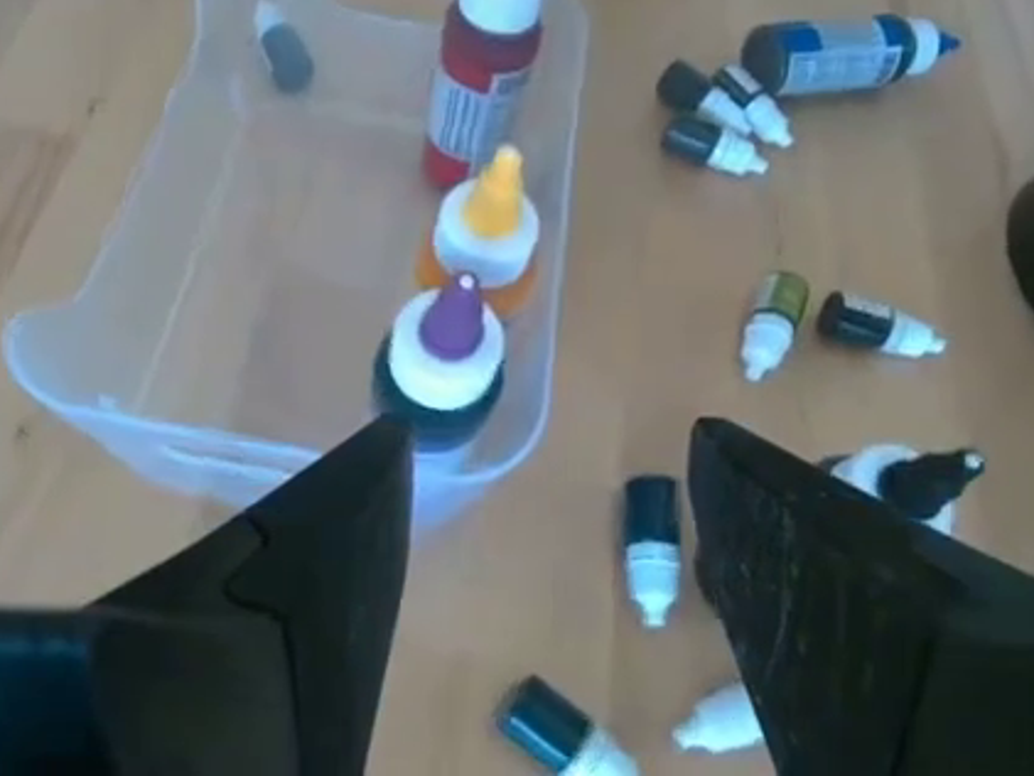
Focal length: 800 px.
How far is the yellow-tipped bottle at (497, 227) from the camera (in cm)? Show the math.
True size: about 2.7 cm
Edges: (441, 206), (537, 243)
Size in pixels = sqrt((537 - 441)^2 + (243 - 206)^2) = 103 px
Depth = focal length * true size / size in pixels = 800 * 2.7 / 103 = 21.0 cm
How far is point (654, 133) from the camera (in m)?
0.375
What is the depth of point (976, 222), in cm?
37.7
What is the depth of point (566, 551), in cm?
27.3
